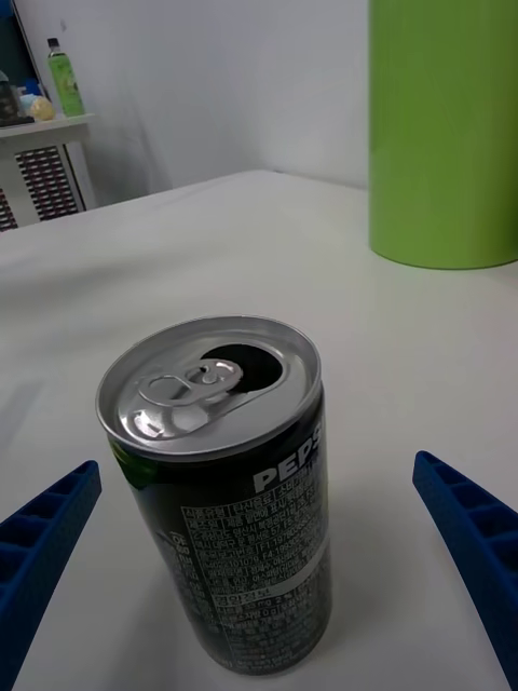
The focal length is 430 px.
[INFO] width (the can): 4.5 cm
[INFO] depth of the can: 8.4 cm
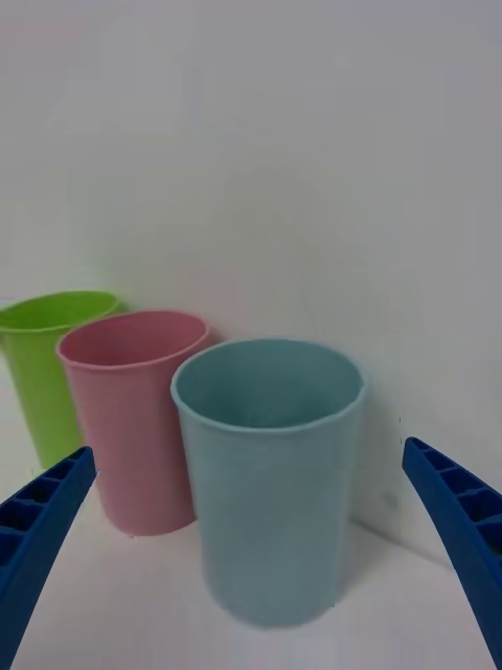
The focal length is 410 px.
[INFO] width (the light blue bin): 14.3 cm
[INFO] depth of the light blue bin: 29.7 cm
